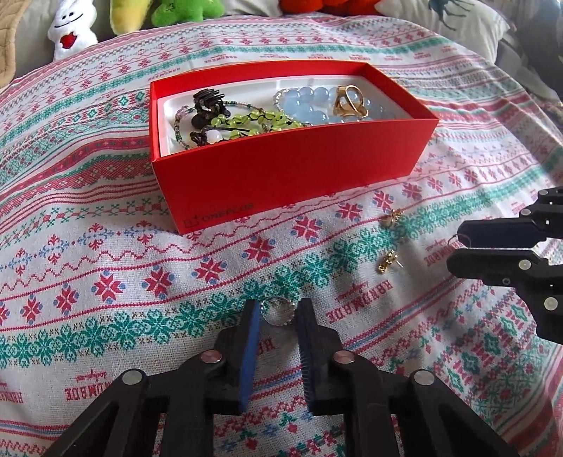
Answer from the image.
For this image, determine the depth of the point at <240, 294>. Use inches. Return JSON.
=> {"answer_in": 4.8}
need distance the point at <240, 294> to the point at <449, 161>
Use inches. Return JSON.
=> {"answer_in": 8.4}
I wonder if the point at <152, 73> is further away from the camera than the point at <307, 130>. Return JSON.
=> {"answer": true}
